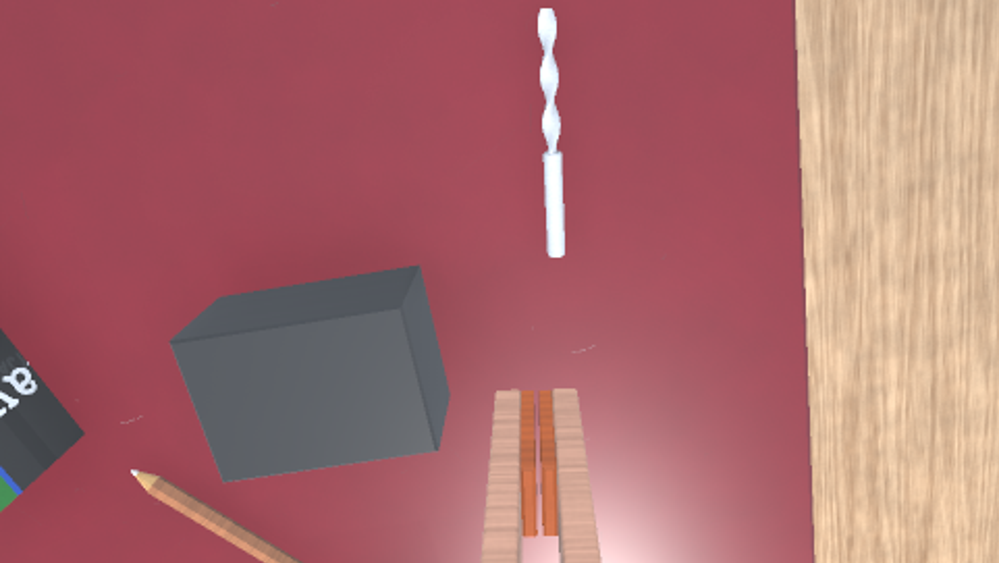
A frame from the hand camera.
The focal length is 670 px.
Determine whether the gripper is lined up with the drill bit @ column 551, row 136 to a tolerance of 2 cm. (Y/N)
N
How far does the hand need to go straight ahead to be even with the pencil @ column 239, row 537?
about 11.5 cm
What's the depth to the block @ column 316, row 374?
about 20.8 cm
